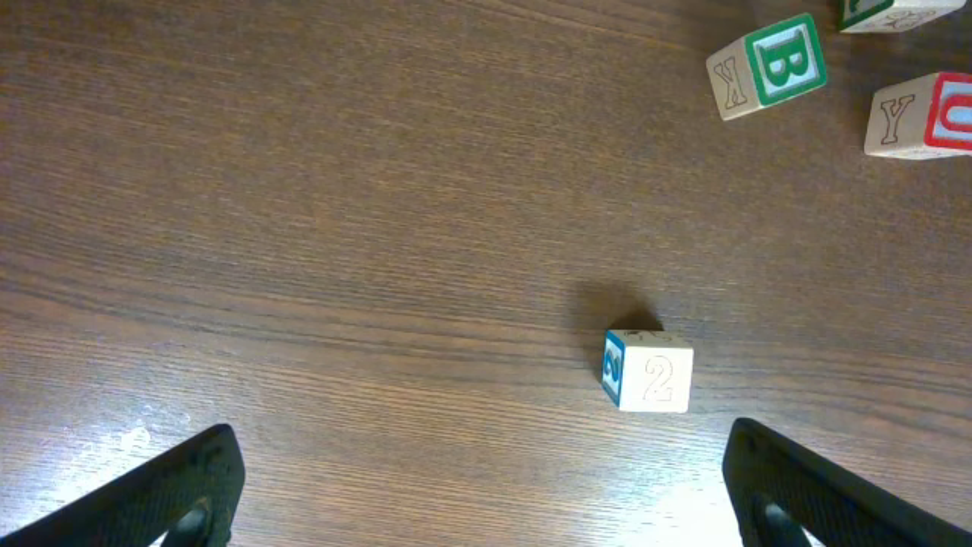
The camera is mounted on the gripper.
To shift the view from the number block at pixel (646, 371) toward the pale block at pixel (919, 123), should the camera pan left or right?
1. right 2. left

1.

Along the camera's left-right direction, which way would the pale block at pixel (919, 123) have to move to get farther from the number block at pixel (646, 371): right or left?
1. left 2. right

2.

